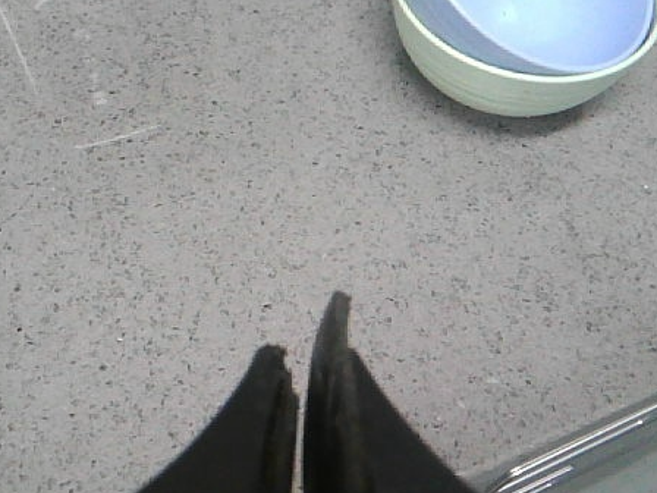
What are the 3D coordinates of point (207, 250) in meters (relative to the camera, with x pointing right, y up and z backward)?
(-0.055, -0.002, -0.328)

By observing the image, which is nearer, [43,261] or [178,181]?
[43,261]

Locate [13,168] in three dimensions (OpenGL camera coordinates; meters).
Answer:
(-0.151, 0.038, -0.343)

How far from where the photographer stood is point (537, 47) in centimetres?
39.3

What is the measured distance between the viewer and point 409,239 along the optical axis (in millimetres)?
339

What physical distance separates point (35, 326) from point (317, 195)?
13.9cm

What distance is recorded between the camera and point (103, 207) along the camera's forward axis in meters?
0.336

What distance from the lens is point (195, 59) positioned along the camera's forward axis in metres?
0.387

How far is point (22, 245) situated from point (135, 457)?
0.112 m

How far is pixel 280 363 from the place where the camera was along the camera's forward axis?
0.114 m

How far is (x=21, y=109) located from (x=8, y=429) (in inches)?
6.48

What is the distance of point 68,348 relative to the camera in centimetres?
30.0

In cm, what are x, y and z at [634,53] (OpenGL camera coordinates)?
(13.9, 8.8, -33.0)

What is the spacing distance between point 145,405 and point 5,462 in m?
0.055

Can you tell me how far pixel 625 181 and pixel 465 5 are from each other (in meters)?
0.132

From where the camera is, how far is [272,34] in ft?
1.314

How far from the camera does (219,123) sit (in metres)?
0.366

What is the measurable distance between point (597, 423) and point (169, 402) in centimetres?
17.6

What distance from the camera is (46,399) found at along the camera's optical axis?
0.289m

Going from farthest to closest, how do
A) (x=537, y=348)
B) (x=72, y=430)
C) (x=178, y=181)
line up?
(x=178, y=181), (x=537, y=348), (x=72, y=430)

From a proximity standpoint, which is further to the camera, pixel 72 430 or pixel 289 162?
pixel 289 162

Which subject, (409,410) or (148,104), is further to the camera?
(148,104)

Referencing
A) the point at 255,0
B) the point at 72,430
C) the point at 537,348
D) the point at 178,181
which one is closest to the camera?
the point at 72,430
